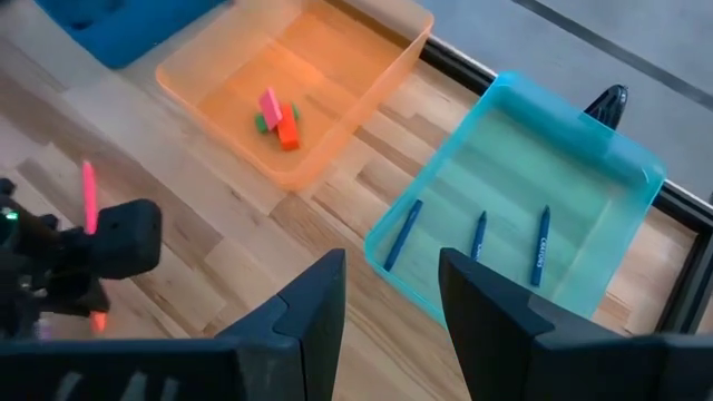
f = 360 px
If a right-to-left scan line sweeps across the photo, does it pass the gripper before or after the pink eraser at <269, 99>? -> before
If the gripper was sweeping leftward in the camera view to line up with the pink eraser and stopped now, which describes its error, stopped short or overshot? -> stopped short
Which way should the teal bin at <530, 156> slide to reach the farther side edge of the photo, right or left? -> left
